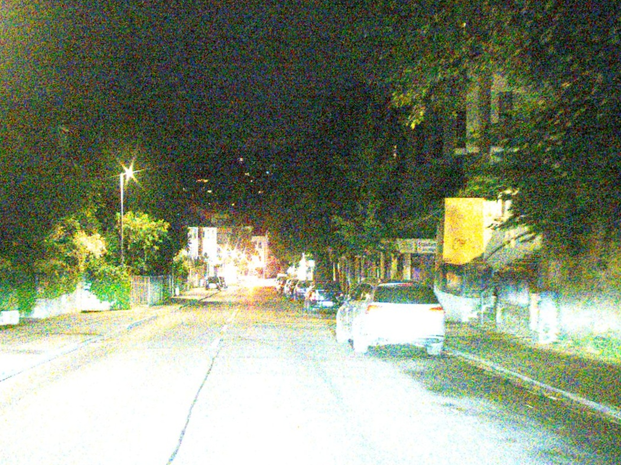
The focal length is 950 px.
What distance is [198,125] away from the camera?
5181 cm

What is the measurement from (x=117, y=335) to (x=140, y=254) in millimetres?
23144

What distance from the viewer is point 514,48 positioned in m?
17.0

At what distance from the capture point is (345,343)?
22.0 metres

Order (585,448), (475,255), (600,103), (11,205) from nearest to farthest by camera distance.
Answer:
(585,448) → (600,103) → (475,255) → (11,205)

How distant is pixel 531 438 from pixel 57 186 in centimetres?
2944

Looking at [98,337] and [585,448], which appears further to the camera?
[98,337]

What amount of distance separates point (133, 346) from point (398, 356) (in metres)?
5.93

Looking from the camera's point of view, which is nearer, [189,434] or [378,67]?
[189,434]

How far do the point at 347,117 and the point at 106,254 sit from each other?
15.3 meters

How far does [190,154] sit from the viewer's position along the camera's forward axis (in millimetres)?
50059

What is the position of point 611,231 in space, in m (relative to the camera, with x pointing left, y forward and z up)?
(-5.40, 17.32, 0.01)

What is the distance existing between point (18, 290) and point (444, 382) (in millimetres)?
19291

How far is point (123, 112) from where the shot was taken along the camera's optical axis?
53.2m

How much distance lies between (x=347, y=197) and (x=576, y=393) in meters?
37.3

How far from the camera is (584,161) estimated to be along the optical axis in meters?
16.2

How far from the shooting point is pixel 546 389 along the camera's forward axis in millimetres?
13506

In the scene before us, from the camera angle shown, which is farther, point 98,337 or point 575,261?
point 98,337

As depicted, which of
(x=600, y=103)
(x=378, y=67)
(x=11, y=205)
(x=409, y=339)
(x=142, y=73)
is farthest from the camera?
(x=142, y=73)

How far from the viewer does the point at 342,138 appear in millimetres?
49539

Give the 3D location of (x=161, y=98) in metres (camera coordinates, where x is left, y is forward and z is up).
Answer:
(8.05, 51.59, 6.91)

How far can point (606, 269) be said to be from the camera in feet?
57.3

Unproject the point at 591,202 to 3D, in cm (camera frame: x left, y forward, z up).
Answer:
(-466, 1603, 47)
